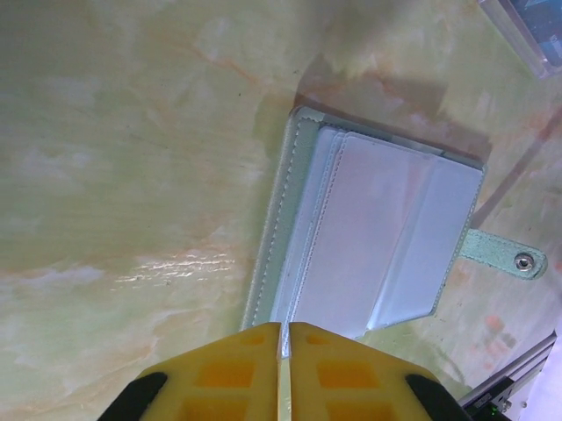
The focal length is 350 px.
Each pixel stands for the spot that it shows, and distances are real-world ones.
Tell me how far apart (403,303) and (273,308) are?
0.096 meters

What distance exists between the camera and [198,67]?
0.095 m

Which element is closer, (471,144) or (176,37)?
(176,37)

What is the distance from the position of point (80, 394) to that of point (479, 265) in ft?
0.900

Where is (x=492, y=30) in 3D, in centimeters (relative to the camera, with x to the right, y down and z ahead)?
(10.7, -9.1, 17.3)

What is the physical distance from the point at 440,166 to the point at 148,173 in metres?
0.139

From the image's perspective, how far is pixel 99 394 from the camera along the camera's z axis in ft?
0.361

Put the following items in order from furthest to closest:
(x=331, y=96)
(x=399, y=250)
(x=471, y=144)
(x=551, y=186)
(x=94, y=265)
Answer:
(x=551, y=186) → (x=471, y=144) → (x=399, y=250) → (x=331, y=96) → (x=94, y=265)

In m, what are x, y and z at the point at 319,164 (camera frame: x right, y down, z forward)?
(0.013, -0.016, 0.120)

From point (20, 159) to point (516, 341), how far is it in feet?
1.807

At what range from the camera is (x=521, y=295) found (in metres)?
0.378

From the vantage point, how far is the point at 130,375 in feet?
0.376

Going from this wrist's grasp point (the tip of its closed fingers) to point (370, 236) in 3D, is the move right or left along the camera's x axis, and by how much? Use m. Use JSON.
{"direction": "right", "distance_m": 0.038}

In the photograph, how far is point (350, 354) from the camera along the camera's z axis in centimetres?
7.2

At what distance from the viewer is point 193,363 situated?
0.226ft

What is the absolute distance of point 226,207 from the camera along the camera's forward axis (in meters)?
0.115

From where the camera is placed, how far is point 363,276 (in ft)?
0.524

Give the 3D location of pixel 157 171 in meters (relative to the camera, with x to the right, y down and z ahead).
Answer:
(-0.035, -0.011, 0.098)

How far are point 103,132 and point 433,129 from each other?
0.149 metres

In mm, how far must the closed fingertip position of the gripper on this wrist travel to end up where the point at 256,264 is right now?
37

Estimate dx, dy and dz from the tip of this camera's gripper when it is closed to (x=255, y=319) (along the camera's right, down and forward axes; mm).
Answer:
(-11, 13, 39)

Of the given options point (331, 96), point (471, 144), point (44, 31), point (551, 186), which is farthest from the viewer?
point (551, 186)

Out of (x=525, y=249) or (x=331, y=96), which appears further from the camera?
(x=525, y=249)

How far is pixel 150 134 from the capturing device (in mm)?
93

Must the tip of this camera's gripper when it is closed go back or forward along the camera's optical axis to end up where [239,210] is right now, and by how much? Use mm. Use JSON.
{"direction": "forward", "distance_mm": 23}

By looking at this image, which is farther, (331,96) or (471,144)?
(471,144)

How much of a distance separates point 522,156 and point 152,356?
10.70 inches
